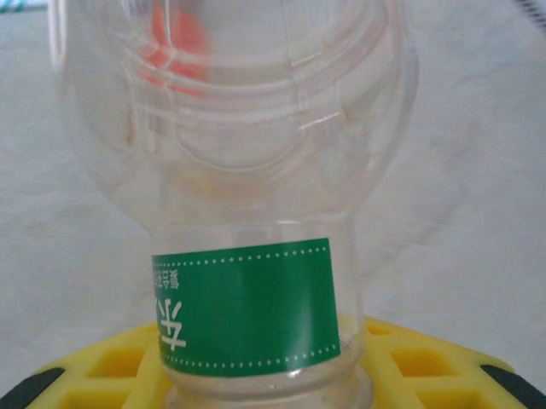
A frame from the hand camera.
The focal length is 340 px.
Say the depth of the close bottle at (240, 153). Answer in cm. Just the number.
29.2
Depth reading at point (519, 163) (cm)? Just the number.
35.7
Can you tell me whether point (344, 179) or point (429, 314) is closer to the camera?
point (429, 314)
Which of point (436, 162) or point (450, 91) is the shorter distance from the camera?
point (436, 162)
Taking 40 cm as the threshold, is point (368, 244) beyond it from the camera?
No.
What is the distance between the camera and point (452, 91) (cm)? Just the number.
38.6
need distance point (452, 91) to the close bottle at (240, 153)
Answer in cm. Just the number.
27.1
